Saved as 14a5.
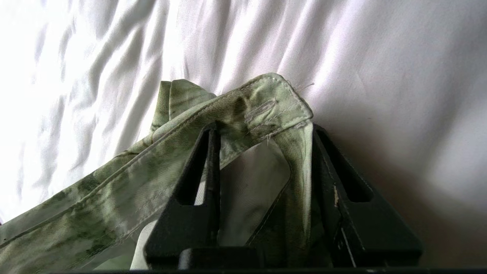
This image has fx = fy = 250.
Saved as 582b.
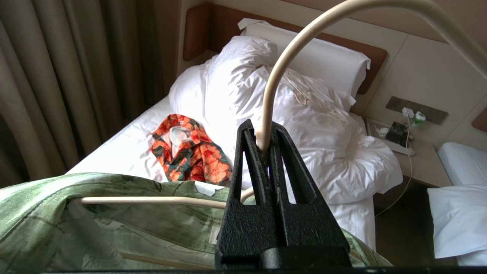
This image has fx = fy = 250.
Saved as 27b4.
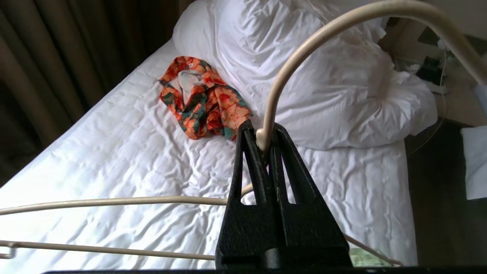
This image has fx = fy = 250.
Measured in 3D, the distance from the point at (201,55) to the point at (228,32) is 17.0 centimetres.
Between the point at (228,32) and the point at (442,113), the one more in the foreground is the point at (228,32).
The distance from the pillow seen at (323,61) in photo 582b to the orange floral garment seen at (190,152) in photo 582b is 85.1 centimetres.
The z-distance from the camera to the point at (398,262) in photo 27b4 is 67.1 centimetres.
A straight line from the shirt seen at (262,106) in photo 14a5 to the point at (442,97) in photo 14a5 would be 7.7 centimetres long.
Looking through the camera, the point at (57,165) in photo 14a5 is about 28.9 centimetres away.
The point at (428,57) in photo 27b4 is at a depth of 144.3 centimetres.
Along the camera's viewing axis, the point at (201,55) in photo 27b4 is 99.5 centimetres out.
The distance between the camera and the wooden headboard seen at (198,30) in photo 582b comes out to 148.1 centimetres.
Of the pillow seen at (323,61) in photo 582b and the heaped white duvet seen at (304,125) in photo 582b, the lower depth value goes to the heaped white duvet.
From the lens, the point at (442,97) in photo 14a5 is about 10.2 centimetres away.
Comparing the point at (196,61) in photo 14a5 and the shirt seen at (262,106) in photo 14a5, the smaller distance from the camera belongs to the shirt seen at (262,106) in photo 14a5.
